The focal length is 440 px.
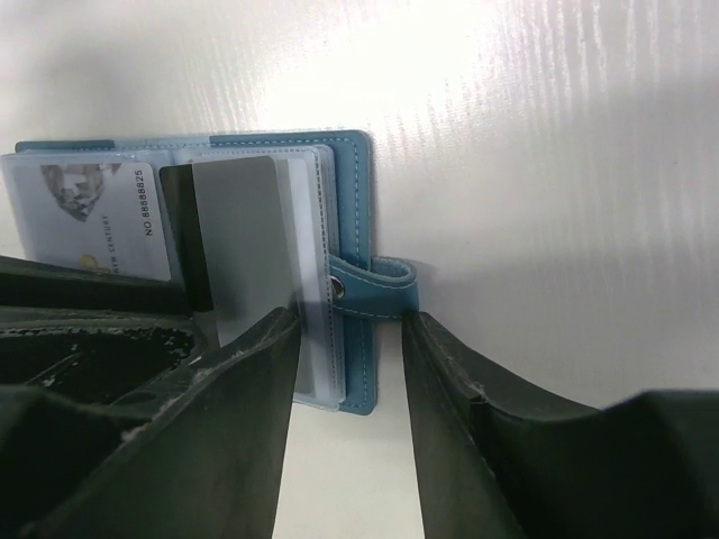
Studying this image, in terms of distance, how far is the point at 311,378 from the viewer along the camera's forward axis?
15.7cm

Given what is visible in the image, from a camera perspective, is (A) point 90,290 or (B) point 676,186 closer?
(B) point 676,186

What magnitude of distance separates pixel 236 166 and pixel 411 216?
59 millimetres

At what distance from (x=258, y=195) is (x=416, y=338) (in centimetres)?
6.8

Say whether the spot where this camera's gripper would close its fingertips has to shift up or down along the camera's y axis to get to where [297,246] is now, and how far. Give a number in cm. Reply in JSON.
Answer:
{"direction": "up", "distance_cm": 2.5}

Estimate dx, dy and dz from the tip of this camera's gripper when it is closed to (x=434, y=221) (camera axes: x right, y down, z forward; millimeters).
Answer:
(27, -32, -11)

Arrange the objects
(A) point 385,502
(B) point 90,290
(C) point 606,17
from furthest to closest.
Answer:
(A) point 385,502
(B) point 90,290
(C) point 606,17

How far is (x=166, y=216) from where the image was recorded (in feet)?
0.528

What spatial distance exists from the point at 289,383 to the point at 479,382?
0.064 m

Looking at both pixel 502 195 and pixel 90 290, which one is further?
pixel 90 290

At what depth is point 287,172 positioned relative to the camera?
0.448 ft

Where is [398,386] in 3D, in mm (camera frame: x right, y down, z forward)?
(15, 44, 159)

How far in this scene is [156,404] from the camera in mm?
70

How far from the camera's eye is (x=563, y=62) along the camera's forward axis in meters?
0.115

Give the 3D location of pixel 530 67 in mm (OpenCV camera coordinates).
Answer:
(47, -53, 117)

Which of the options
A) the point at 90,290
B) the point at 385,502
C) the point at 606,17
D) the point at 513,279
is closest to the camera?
the point at 606,17

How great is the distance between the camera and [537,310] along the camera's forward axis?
135mm

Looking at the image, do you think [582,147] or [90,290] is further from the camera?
[90,290]

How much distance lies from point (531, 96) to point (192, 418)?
11.4 cm

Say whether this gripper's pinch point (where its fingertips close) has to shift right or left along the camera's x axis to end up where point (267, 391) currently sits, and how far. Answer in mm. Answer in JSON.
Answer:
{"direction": "left", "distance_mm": 17}

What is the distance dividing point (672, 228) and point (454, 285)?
6.1 centimetres

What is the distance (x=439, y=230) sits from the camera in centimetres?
13.8

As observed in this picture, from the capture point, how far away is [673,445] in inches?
1.21

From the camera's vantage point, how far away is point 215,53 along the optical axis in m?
0.147

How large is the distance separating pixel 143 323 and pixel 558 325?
5.16 inches

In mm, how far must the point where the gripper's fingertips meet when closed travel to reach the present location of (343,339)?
10

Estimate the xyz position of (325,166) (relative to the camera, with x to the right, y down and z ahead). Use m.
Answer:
(-0.010, -0.031, 0.137)
